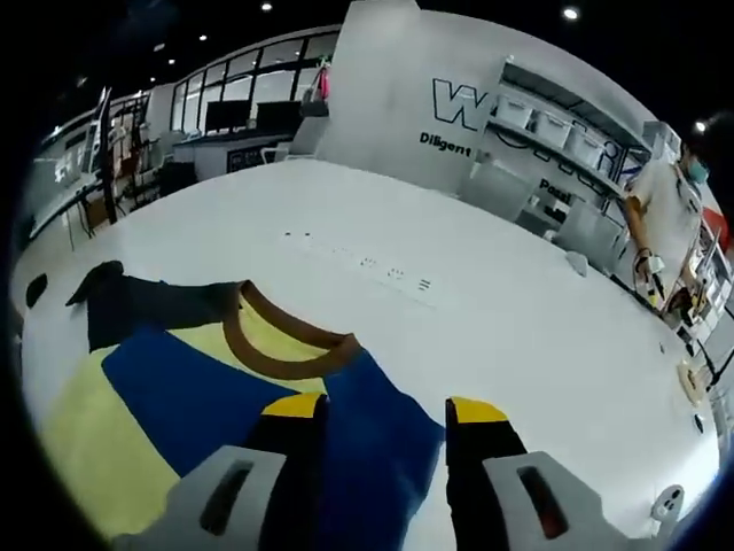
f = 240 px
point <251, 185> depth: 54 centimetres.
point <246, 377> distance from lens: 17 centimetres.
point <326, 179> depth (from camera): 66 centimetres.
